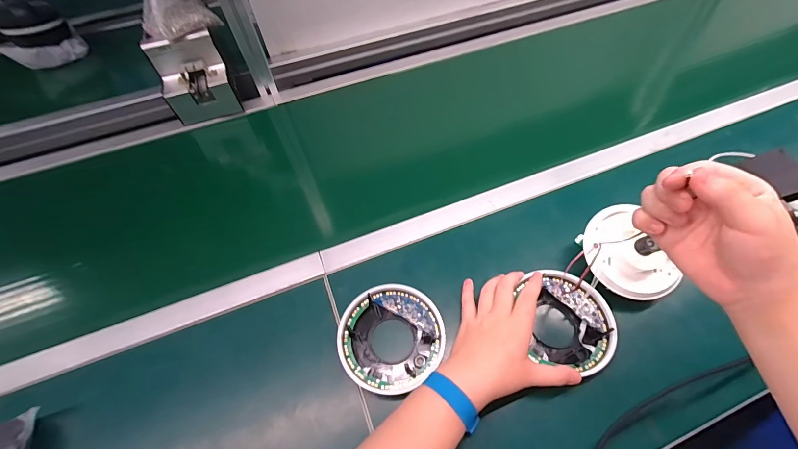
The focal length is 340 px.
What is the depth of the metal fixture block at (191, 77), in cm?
66.4
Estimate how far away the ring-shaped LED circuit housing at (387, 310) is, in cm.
43.4
